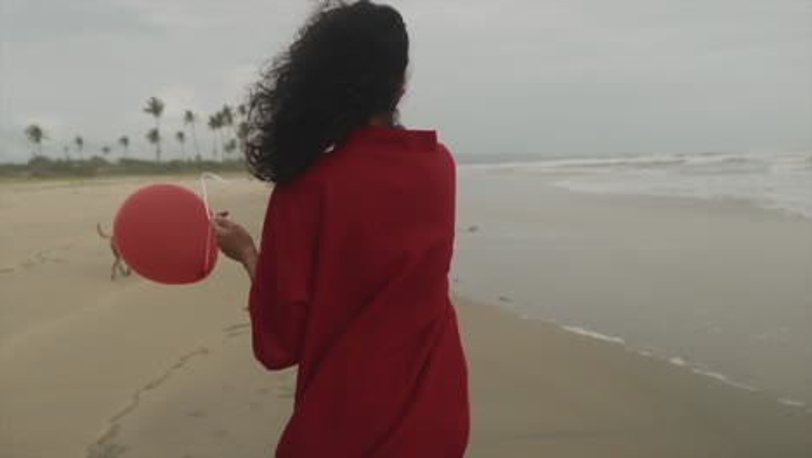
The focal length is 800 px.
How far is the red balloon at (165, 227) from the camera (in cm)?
177.5
